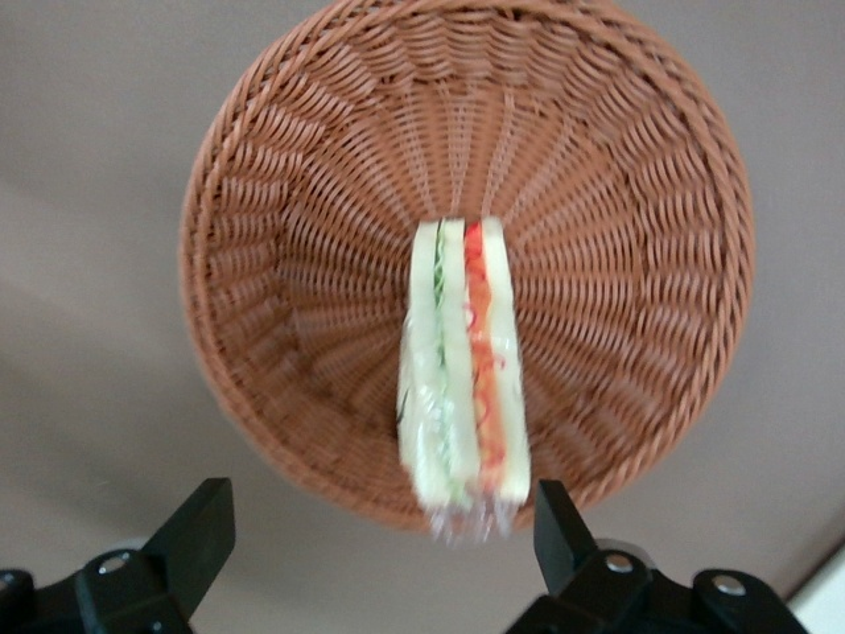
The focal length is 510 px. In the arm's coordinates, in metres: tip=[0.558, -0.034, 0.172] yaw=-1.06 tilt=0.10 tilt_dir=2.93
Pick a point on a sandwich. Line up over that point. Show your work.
Sandwich: pixel (465, 385)
Going straight down, the gripper lands at: (408, 402)
Offset right in the picture ≈ 0.026 m
Offset up in the picture ≈ 0.010 m
Picture right, in the arm's axes = (cos(yaw), sin(yaw)) = (cos(-1.06), sin(-1.06)) = (0.489, -0.872)
Picture up, in the arm's axes = (-sin(yaw), cos(yaw)) = (0.872, 0.489)
Move = offset right × picture right + offset up × picture up = 0.026 × (0.489, -0.872) + 0.010 × (0.872, 0.489) = (0.021, -0.018) m
Target = tip + move = (0.558, -0.034) + (0.021, -0.018) = (0.579, -0.052) m
Length of the move = √(0.021² + (-0.018)²) = 0.028 m
Lined up before the move (within 0.02 m)? 0.028 ≥ 0.02, so no
